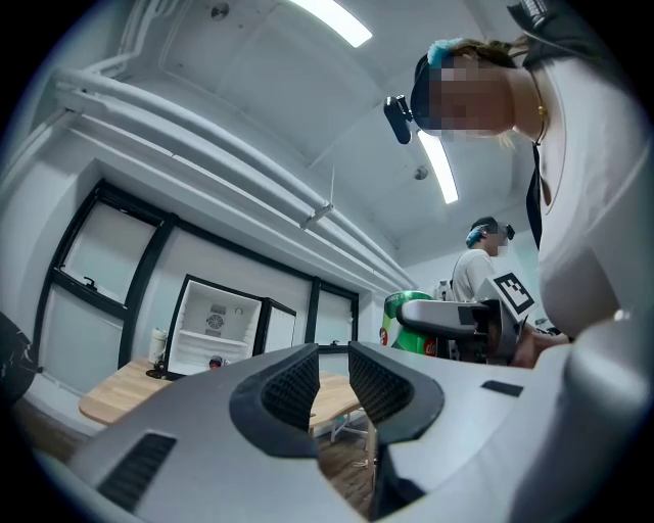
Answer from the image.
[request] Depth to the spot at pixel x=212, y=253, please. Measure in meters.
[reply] 1.249 m
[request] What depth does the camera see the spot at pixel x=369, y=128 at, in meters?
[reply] 1.495 m
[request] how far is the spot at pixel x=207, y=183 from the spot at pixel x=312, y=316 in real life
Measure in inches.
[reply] 66.4 in
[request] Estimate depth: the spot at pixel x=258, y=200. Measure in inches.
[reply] 48.0 in
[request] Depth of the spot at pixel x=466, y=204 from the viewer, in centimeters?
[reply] 227.4 cm
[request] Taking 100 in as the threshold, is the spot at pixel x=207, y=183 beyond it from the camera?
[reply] nope
